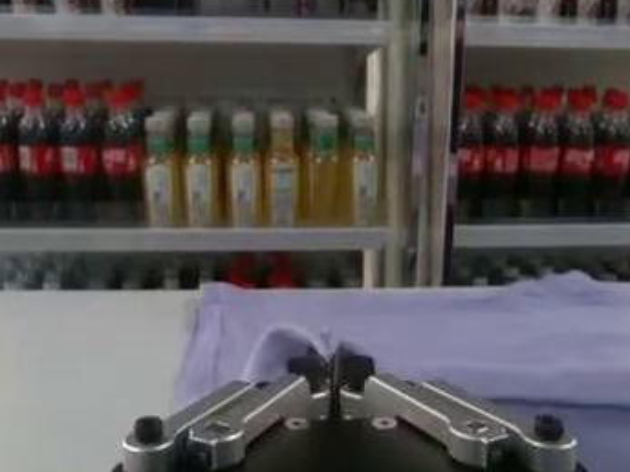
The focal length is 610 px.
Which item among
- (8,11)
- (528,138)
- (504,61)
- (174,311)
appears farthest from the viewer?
(504,61)

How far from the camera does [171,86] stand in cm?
132.2

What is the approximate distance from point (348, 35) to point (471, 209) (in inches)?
15.11

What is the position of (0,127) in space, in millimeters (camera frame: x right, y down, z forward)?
(-528, -183, 985)

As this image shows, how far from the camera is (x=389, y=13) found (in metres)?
1.042

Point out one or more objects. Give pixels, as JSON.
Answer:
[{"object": "fabric", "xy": [585, 354]}]

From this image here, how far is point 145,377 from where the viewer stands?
0.386 meters

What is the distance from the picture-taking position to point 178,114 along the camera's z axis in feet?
3.627

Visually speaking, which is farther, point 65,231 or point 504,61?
point 504,61

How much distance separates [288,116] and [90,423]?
800 millimetres

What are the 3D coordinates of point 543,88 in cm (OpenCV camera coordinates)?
(49.2, -32.0, 131.6)

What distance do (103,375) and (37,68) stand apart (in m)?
1.107

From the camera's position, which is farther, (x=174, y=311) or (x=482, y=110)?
(x=482, y=110)

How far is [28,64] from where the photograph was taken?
1.277m

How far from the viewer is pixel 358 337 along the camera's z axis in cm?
44.5

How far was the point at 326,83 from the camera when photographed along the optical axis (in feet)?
4.484

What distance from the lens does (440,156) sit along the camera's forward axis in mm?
961

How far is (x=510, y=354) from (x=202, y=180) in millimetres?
721
